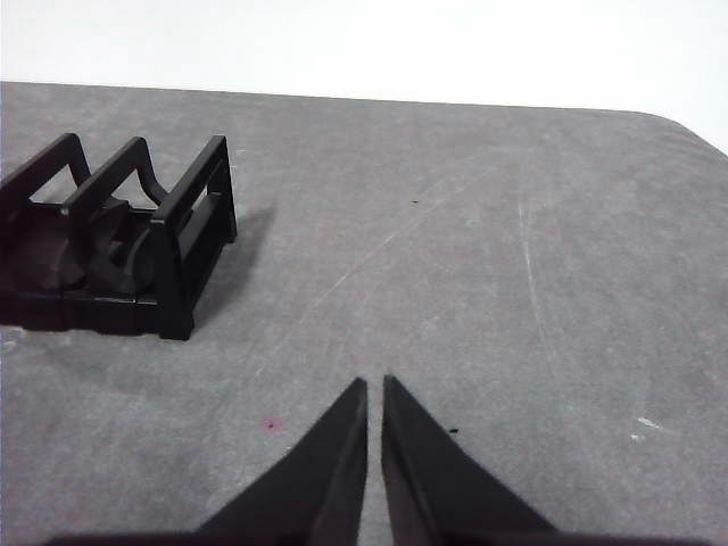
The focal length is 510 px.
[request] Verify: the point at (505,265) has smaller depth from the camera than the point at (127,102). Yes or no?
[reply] Yes.
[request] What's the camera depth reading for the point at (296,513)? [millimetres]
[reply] 70 millimeters.
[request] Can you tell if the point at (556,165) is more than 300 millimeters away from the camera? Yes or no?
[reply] Yes.
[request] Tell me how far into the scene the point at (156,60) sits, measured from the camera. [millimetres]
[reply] 661 millimeters.
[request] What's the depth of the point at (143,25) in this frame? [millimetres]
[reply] 637 millimeters.
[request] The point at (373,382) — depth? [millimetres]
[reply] 277 millimeters.
